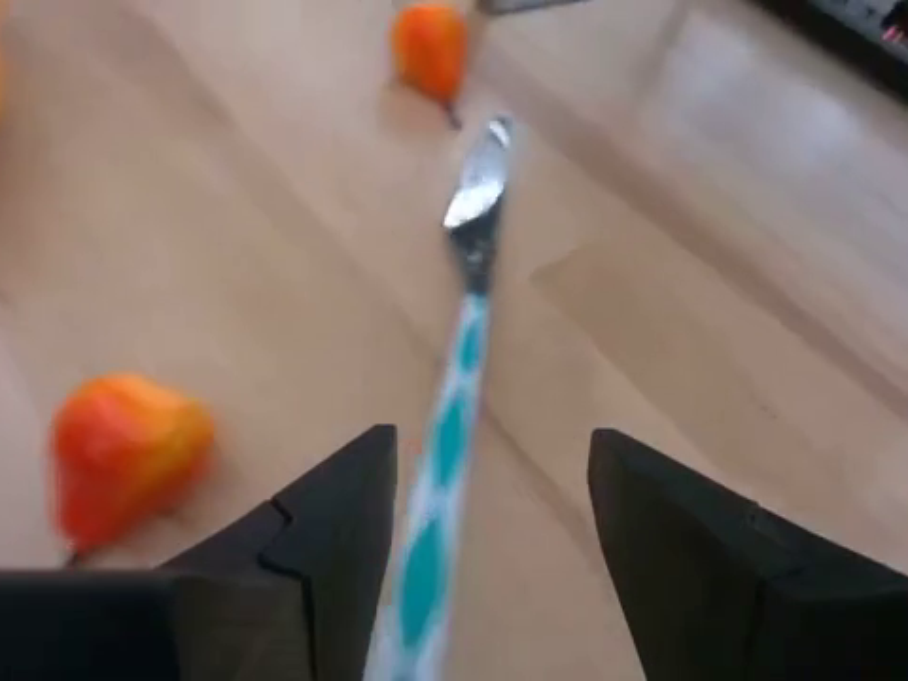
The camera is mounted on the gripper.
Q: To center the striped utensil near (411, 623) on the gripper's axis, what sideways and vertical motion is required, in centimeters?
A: 1.9 centimeters to the left, then 4.9 centimeters down
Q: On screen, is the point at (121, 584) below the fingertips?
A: yes
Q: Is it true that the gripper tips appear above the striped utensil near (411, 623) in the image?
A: yes
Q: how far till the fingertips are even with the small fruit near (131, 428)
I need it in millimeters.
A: 8 millimeters
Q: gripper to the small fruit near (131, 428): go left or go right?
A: left
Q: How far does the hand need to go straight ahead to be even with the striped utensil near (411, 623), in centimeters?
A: 0.8 centimeters
